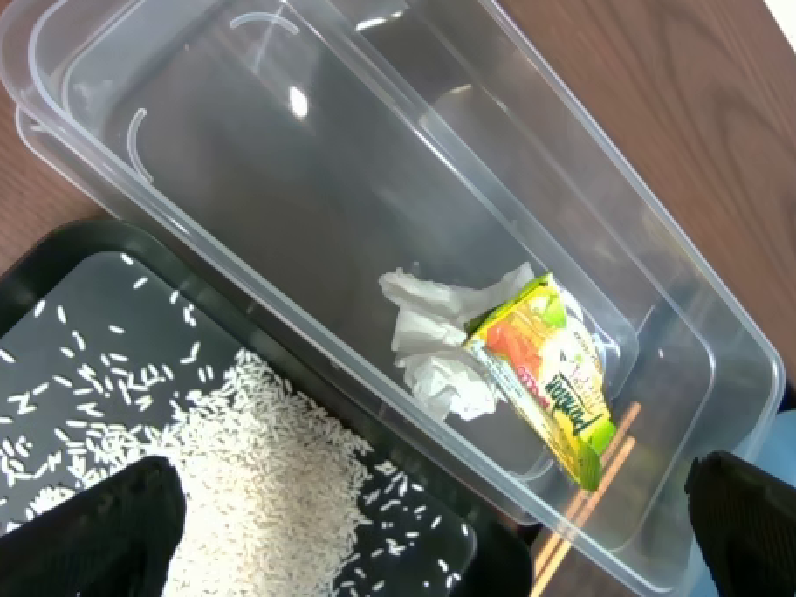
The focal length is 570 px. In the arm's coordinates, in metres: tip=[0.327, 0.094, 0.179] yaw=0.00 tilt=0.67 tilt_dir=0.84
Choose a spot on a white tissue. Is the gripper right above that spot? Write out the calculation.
White tissue: pixel (437, 306)
Spot straight below the gripper: (239, 364)
Error right in the picture ≈ 0.088 m
Error up in the picture ≈ 0.028 m
Picture right, in the arm's axes = (cos(yaw), sin(yaw)) = (cos(0.00), sin(0.00)) = (1.000, 0.000)
Picture up, in the arm's axes = (-sin(yaw), cos(yaw)) = (0.000, 1.000)
Move = error right * picture right + error up * picture up = 0.088 * (1.000, 0.000) + 0.028 * (0.000, 1.000) = (0.088, 0.028) m
Goal = tip + move = (0.327, 0.094) + (0.088, 0.028) = (0.415, 0.122) m
Length of the move = sqrt(0.088^2 + 0.028^2) = 0.092 m
Lined up (within 0.02 m)? 0.092 >= 0.02, so no
